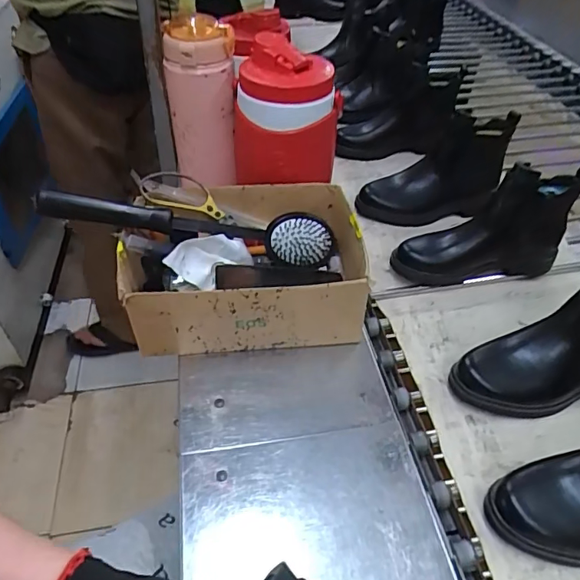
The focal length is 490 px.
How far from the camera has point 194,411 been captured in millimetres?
525

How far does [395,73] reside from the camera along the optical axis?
3.429 ft

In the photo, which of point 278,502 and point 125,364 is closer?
point 278,502

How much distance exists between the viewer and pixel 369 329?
2.109 feet

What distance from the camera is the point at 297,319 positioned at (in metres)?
0.549

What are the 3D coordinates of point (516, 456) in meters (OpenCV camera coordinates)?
(0.243, 0.179, 0.521)

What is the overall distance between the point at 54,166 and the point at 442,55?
42.56 inches

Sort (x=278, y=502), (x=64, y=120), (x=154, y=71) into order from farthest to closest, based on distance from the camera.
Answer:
(x=64, y=120)
(x=154, y=71)
(x=278, y=502)

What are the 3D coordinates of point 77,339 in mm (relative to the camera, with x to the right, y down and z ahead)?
(-661, 154, 1519)

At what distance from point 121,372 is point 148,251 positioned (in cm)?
92.5

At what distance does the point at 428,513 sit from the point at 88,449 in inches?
42.91

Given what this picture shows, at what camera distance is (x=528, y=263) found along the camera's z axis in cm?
70.7

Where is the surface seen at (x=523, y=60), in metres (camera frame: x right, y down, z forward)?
(0.675, -0.661, 1.407)

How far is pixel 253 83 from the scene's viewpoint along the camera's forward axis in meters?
0.606

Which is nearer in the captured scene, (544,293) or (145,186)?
(145,186)

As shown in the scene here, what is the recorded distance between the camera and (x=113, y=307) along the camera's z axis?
1452 millimetres

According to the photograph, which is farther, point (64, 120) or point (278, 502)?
point (64, 120)

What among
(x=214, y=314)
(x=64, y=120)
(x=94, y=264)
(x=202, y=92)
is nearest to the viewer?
(x=214, y=314)

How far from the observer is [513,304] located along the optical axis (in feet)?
2.242

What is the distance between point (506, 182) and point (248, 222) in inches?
13.99

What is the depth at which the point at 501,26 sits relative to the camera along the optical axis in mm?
1503

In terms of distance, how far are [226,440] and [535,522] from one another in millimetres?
300

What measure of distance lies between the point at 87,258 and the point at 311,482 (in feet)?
4.440
